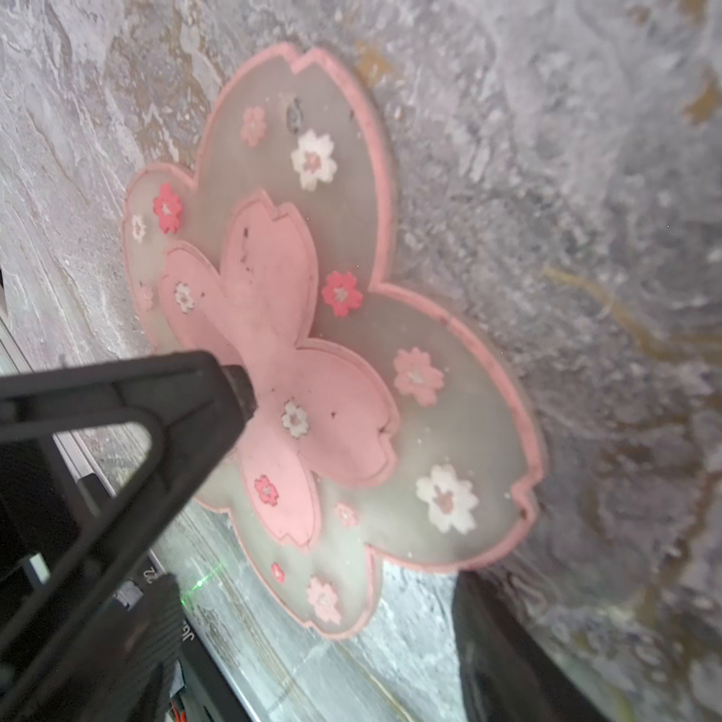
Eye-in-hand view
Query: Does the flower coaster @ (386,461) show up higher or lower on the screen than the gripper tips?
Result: higher
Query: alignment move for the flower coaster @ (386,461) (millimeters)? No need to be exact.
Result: 19 to the right; 21 up
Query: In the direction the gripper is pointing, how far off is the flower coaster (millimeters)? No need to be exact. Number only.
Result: 18
